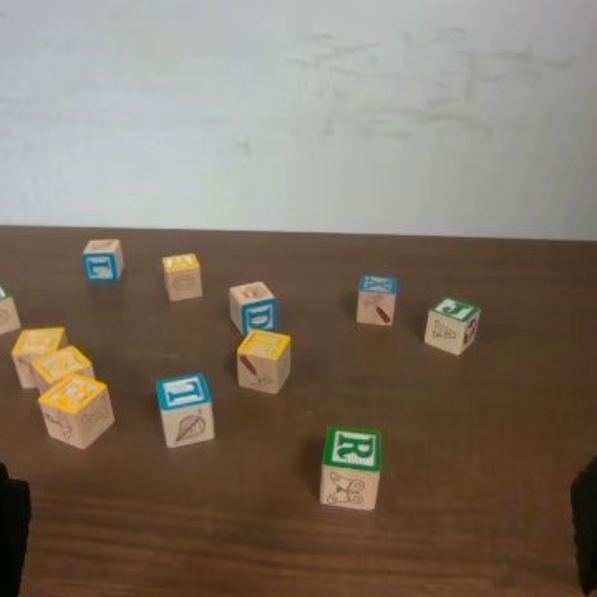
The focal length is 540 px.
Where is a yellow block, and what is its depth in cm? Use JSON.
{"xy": [266, 342], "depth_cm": 38.7}
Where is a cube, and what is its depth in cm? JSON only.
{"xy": [77, 405], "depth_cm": 33.0}
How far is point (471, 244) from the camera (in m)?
0.617
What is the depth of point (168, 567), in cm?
26.7
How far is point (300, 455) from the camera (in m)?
0.334
